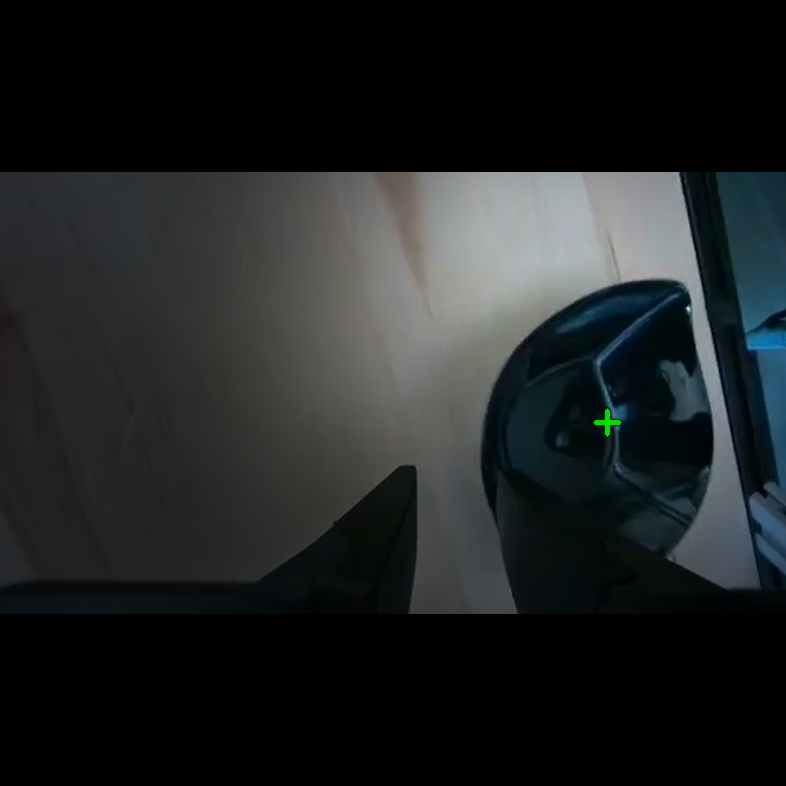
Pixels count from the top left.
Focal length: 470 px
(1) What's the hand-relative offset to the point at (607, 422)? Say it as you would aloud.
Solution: four centimetres right / one centimetre up / three centimetres forward
